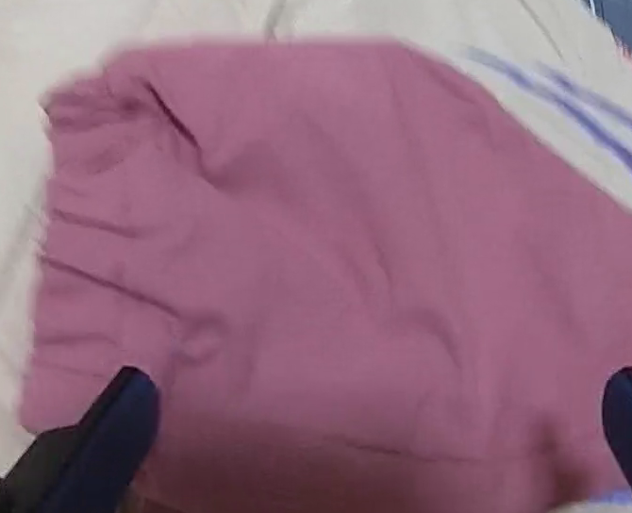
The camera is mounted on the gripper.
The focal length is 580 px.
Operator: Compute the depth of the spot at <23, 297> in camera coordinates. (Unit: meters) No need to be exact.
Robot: 0.17
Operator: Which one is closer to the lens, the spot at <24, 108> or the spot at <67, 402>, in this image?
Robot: spot at <67, 402>
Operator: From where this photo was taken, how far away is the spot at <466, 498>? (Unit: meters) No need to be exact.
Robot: 0.16
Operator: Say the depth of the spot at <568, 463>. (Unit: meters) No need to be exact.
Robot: 0.16
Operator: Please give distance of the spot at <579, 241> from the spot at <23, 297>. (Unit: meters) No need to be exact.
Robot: 0.18
